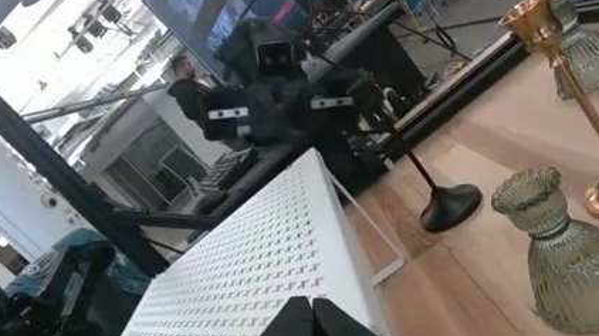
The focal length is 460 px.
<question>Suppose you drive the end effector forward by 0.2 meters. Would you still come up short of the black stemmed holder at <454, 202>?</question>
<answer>yes</answer>
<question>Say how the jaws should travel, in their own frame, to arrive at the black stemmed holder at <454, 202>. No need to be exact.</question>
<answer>right: 18 centimeters, down: 8 centimeters, forward: 37 centimeters</answer>
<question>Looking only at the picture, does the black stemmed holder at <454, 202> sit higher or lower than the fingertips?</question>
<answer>higher</answer>
